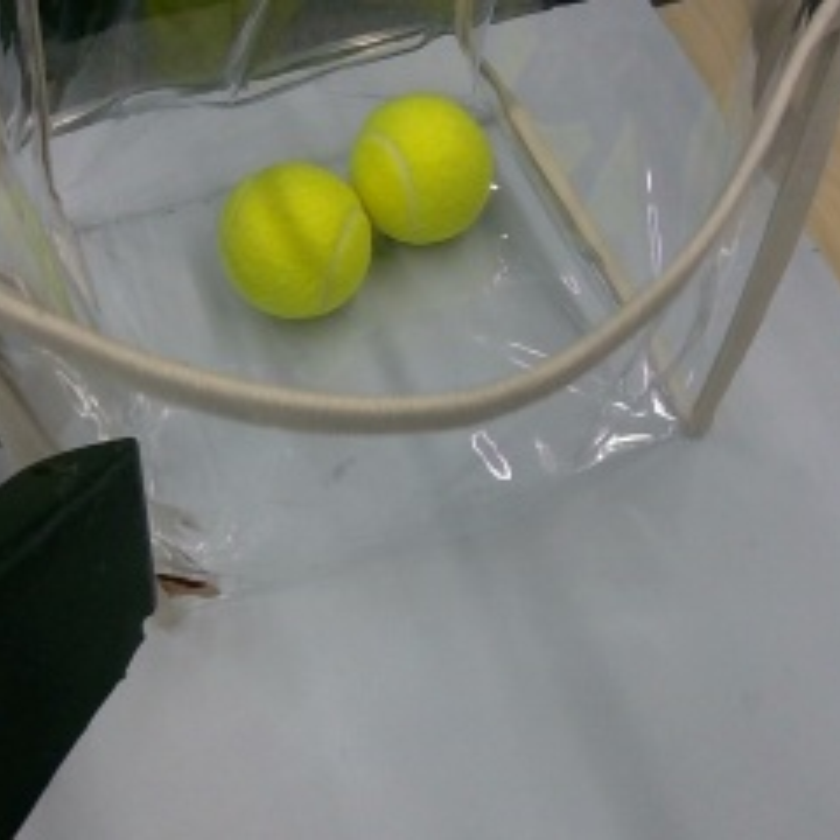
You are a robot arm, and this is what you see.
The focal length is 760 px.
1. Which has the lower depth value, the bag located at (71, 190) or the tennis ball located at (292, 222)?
the tennis ball
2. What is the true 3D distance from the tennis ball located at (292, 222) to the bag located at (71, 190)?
around 144 mm
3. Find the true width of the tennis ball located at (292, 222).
around 63 mm
